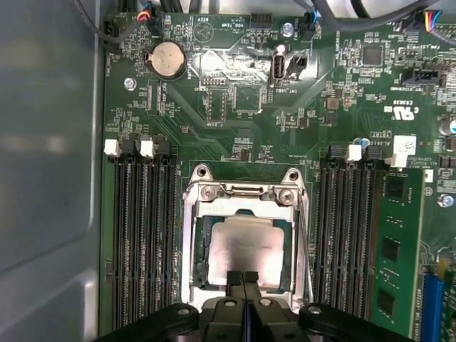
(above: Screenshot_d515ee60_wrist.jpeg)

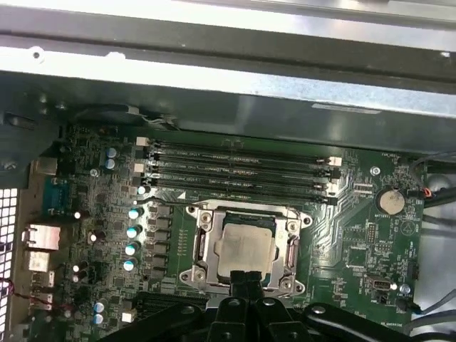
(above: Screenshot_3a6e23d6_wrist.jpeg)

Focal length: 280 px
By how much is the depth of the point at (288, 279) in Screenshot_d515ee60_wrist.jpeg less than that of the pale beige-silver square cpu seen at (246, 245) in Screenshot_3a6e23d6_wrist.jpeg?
5.0 centimetres.

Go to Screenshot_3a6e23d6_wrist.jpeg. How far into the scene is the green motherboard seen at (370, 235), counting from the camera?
23.1 centimetres.

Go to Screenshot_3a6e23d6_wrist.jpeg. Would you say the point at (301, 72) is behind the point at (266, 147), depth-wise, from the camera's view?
No.

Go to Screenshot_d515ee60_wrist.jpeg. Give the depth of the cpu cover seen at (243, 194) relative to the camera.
16.8 centimetres.

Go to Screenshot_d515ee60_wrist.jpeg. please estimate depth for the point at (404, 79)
16.7 centimetres.

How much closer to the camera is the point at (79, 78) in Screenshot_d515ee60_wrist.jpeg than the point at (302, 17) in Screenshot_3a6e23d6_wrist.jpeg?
10.5 centimetres.

